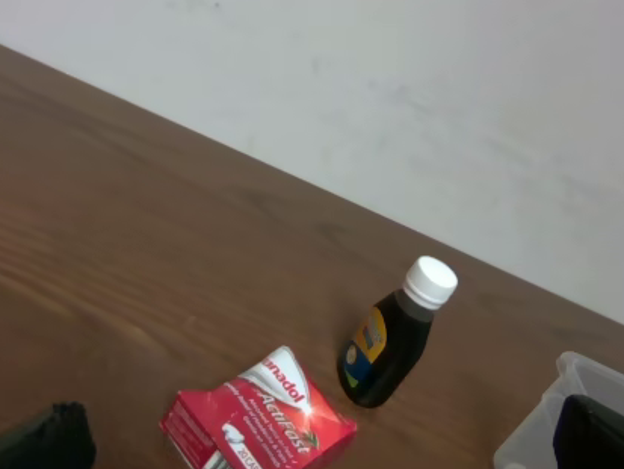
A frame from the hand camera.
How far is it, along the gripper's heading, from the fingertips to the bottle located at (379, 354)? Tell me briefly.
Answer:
Around 7.6 inches to go.
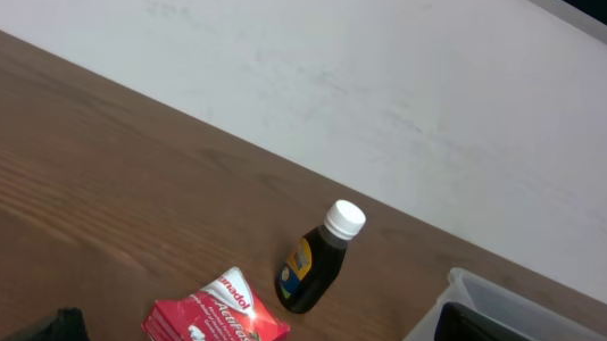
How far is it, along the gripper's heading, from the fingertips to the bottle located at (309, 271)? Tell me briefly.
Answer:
Around 7.5 inches to go.
